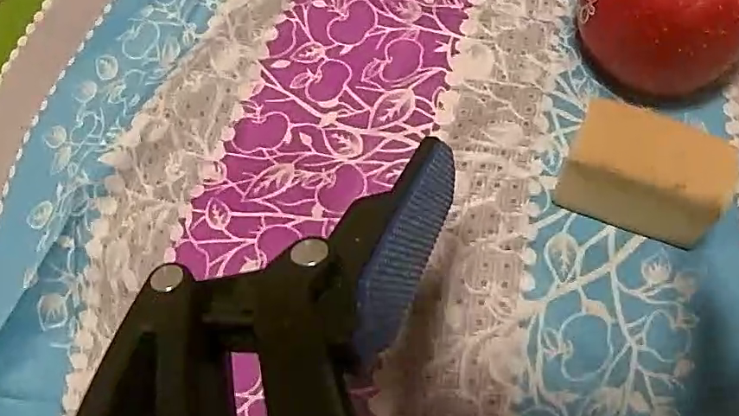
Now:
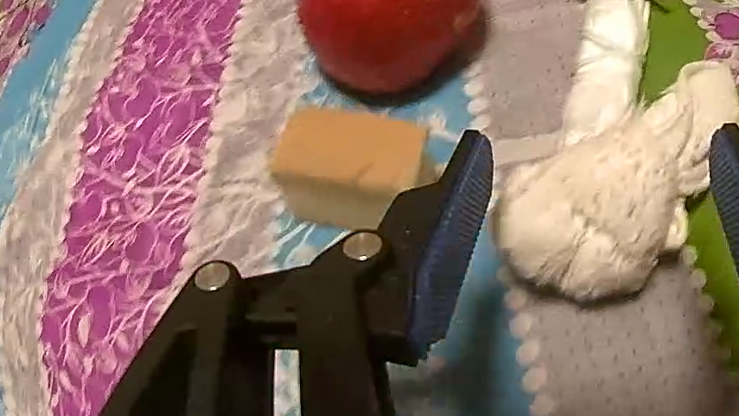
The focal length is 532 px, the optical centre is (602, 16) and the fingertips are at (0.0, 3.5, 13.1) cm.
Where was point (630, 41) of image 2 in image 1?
out of view
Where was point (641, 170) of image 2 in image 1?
out of view
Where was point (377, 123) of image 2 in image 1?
[687, 132]
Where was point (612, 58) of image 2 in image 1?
out of view
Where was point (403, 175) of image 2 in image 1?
[726, 195]
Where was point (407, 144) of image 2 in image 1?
[726, 164]
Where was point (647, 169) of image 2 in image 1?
out of view
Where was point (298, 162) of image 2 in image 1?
[610, 156]
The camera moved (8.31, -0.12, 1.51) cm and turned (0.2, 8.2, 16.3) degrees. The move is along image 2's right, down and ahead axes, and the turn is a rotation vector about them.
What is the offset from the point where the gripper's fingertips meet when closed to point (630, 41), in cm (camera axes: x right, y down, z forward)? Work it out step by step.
Same point in image 1: out of view, so can't triangulate
Depth by eye: about 20.4 cm
Right of the camera = (x - centre x) * depth / focal length = (630 - 602) * 20.4 / 532 = 1.1 cm
Down from the camera = (y - centre y) * depth / focal length = (41 - 16) * 20.4 / 532 = 1.0 cm
From the fingertips = (right, down, depth) - fingertips = (1.1, 1.0, 20.4) - (0.0, 3.5, 13.1) = (1.1, -2.5, 7.3) cm
Would the fingertips close on that exact spot? no
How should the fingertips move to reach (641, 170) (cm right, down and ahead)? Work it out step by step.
Same point in image 1: out of view, so can't triangulate
Depth by eye: about 14.2 cm
Right of the camera: about 1.1 cm
Down from the camera: about 4.3 cm
From the fingertips = (right, down, depth) - fingertips = (1.1, 4.3, 14.2) - (0.0, 3.5, 13.1) = (1.1, 0.8, 1.1) cm
Would the fingertips close on that exact spot? maybe
